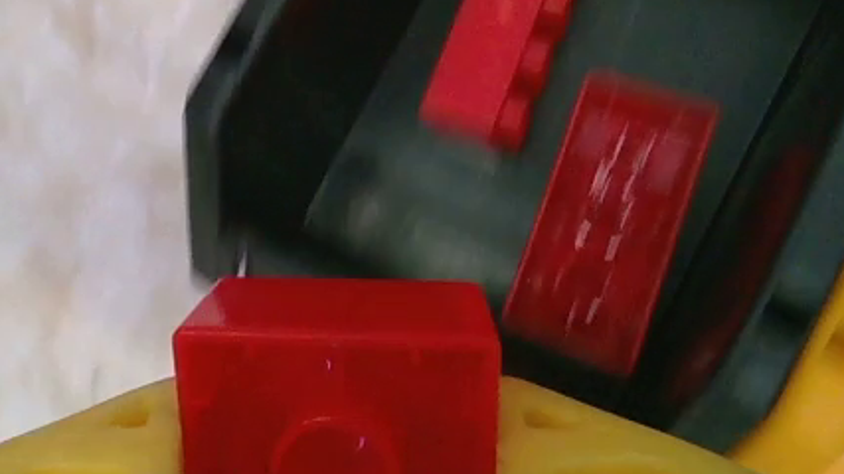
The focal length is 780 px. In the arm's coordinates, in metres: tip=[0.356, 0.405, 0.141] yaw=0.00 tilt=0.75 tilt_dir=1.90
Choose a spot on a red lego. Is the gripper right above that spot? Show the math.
Red lego: at (335, 417)
Where the gripper would land: (317, 422)
Offset right in the image ~ 0.008 m
Offset up in the image ~ 0.003 m
Image right, in the arm's axes = (cos(yaw), sin(yaw)) = (cos(0.00), sin(0.00)) = (1.000, 0.000)
Image up, in the arm's axes = (-sin(yaw), cos(yaw)) = (0.000, 1.000)
Move = offset right * image right + offset up * image up = 0.008 * (1.000, 0.000) + 0.003 * (0.000, 1.000) = (0.008, 0.003) m
Target = tip + move = (0.356, 0.405) + (0.008, 0.003) = (0.364, 0.408) m
Length of the move = sqrt(0.008**2 + 0.003**2) = 0.009 m
Lined up (within 0.02 m)? 0.009 < 0.02, so yes
